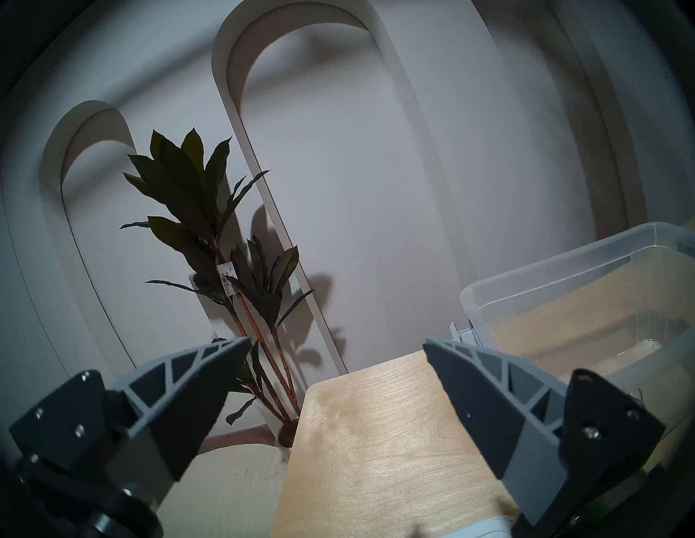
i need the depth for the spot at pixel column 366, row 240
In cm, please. 139.1 cm
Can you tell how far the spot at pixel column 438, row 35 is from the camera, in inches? 40.5 in
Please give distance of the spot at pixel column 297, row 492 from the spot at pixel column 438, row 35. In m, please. 1.612 m
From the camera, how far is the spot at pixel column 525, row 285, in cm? 30.3 cm
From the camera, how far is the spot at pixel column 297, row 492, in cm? 29.8 cm
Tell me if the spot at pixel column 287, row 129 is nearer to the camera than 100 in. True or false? true
